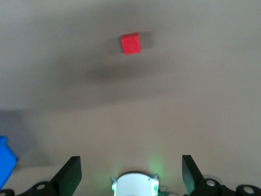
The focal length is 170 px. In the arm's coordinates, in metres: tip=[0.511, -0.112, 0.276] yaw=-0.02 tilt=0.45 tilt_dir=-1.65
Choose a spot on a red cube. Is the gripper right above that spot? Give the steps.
Red cube: pixel (130, 43)
Where the gripper would land: (140, 55)
Offset right in the image ≈ -0.018 m
Offset up in the image ≈ 0.037 m
Image right, in the arm's axes = (cos(yaw), sin(yaw)) = (cos(-0.02), sin(-0.02)) = (1.000, -0.020)
Image up, in the arm's axes = (-sin(yaw), cos(yaw)) = (0.020, 1.000)
Move = offset right × image right + offset up × image up = -0.018 × (1.000, -0.020) + 0.037 × (0.020, 1.000) = (-0.017, 0.037) m
Target = tip + move = (0.511, -0.112) + (-0.017, 0.037) = (0.494, -0.075) m
Distance to move = √((-0.017)² + 0.037²) = 0.041 m
Lined up (within 0.02 m)? 0.041 ≥ 0.02, so no
